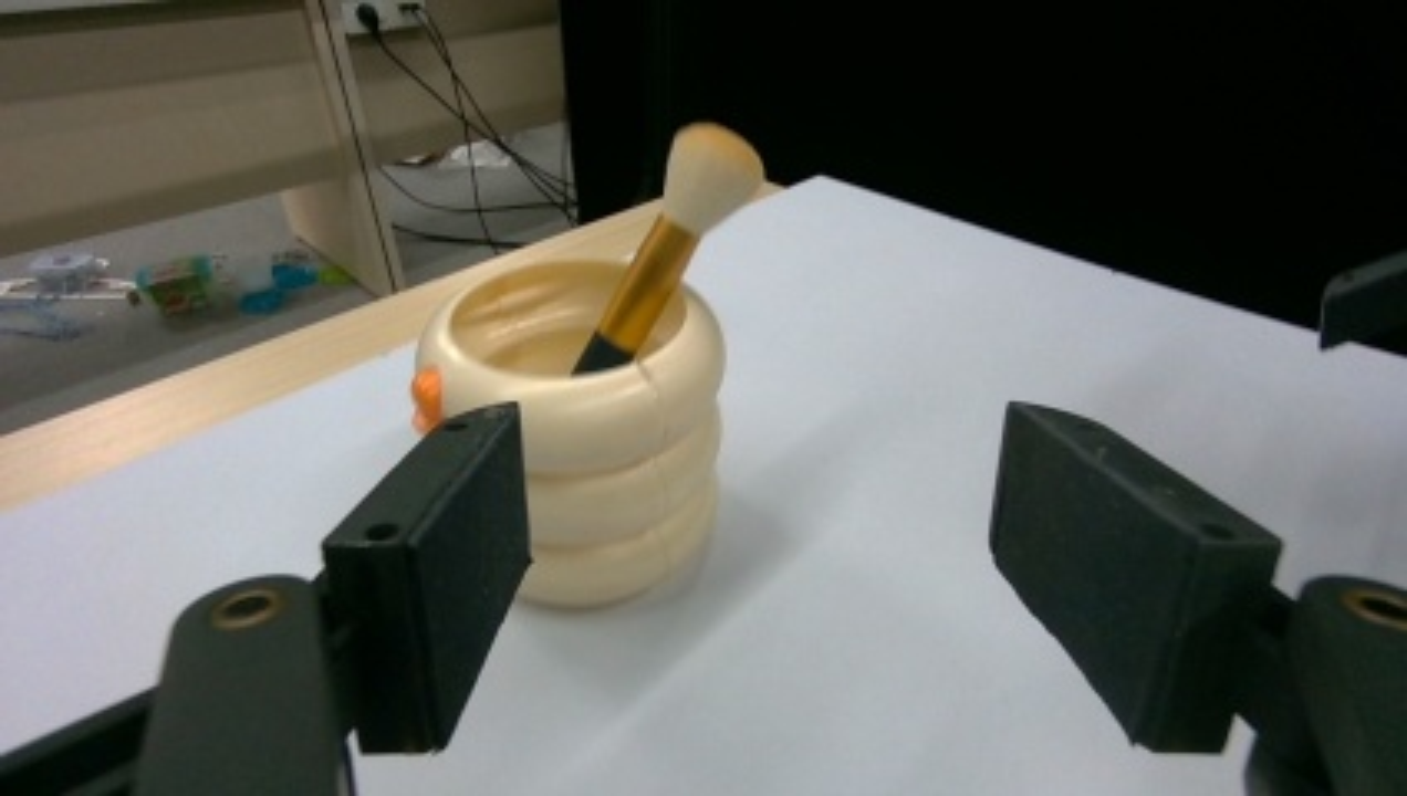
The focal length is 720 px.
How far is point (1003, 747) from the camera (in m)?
0.227
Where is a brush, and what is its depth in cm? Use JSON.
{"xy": [715, 164], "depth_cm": 21.4}
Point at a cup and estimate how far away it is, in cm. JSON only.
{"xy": [622, 422], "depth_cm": 21.2}
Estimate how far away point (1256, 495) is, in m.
0.321
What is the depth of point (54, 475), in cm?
34.7
